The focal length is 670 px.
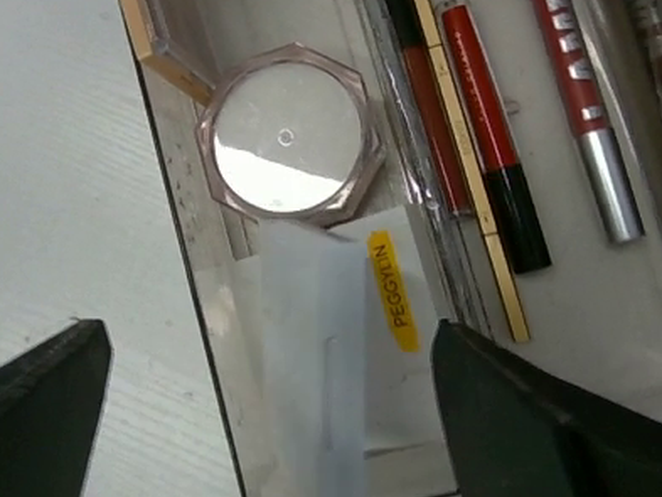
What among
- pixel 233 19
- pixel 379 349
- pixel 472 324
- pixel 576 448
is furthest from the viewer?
pixel 233 19

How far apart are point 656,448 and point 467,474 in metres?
0.05

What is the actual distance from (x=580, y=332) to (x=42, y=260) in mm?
214

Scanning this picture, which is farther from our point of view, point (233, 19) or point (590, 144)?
point (233, 19)

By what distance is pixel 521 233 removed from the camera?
0.789 ft

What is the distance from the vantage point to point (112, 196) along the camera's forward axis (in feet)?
0.88

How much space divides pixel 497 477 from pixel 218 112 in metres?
0.17

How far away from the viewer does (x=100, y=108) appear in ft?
0.89

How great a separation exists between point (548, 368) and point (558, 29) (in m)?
0.12

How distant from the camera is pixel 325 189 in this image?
23.1 centimetres

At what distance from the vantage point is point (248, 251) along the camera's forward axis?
10.26 inches

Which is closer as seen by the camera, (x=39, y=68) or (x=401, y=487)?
(x=401, y=487)

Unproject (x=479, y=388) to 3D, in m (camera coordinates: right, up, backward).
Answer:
(0.025, -0.024, -0.116)

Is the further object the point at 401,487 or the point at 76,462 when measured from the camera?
the point at 401,487

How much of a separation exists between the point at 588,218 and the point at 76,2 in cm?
22.5

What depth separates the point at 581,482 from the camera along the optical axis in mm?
79

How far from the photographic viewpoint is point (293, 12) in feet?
0.87

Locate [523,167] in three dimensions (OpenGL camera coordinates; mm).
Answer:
(70, 30, -252)

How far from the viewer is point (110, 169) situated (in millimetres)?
270

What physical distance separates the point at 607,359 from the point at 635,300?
0.92 inches

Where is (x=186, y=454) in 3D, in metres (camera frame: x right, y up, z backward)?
(-0.058, -0.082, -0.261)

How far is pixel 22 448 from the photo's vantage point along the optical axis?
96mm

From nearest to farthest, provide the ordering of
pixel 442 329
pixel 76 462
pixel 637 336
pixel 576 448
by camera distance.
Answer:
pixel 576 448, pixel 76 462, pixel 442 329, pixel 637 336
